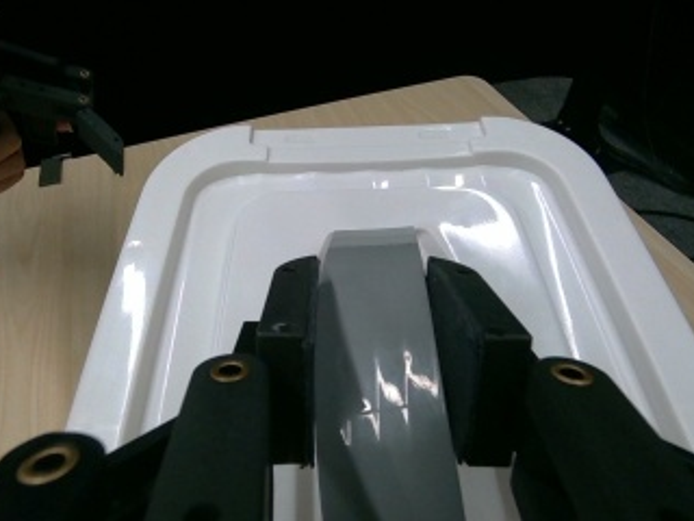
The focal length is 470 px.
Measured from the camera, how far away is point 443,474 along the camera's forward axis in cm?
7.1

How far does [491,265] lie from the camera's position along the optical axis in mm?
159

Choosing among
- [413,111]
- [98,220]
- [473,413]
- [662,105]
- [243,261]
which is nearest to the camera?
[473,413]

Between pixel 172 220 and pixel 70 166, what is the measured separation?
407 millimetres

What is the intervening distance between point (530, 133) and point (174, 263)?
14.3 cm

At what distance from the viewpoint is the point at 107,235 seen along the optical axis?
419 mm

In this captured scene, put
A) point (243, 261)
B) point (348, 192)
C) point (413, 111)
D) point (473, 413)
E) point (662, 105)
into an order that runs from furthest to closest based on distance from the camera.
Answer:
point (662, 105), point (413, 111), point (348, 192), point (243, 261), point (473, 413)

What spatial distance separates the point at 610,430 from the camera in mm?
58

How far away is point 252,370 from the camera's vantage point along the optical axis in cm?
6.7

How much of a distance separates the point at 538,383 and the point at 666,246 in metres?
0.432

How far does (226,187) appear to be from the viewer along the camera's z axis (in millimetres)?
178

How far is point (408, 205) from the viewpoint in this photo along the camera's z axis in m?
0.173

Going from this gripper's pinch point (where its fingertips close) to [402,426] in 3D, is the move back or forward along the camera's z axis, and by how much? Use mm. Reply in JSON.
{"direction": "back", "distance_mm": 38}

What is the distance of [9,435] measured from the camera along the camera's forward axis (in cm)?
30.0

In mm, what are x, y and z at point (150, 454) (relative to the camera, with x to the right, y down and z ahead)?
(-27, 26, 63)

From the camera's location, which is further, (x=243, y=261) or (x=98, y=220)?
(x=98, y=220)

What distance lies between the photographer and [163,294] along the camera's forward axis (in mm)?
140

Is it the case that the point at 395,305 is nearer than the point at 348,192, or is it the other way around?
the point at 395,305

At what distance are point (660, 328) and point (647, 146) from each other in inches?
66.44

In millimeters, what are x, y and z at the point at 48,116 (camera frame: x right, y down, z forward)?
(-185, -90, 282)

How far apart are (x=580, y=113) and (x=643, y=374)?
1.614 meters

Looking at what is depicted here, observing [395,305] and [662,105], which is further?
[662,105]

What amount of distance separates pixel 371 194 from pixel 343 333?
99 millimetres

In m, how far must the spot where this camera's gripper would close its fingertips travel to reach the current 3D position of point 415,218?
0.064

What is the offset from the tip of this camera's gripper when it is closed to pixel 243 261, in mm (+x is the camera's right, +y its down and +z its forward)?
(-38, -6, 42)

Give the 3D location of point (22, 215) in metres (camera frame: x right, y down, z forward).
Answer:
(-0.311, -0.043, 0.434)

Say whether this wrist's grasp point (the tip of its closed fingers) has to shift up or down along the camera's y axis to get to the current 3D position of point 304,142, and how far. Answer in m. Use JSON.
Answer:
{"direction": "up", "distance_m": 0.054}
